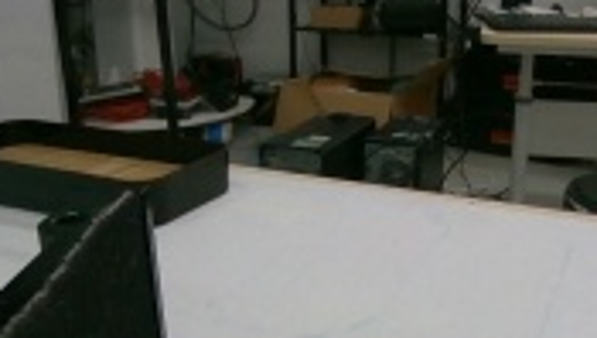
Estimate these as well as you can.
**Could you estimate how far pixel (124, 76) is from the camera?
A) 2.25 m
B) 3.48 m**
B

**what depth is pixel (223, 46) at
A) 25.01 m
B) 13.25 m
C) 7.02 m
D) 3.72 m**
D

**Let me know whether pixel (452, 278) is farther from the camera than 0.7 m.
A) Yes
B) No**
B

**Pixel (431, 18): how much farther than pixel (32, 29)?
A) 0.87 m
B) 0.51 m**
A

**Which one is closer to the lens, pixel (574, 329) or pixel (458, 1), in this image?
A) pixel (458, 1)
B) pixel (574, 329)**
B

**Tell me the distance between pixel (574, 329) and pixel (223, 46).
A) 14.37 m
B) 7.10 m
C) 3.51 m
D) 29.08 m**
C

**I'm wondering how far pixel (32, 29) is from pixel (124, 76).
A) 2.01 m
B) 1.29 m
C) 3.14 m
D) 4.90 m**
B

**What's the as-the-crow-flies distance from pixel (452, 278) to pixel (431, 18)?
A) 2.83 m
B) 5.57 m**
A

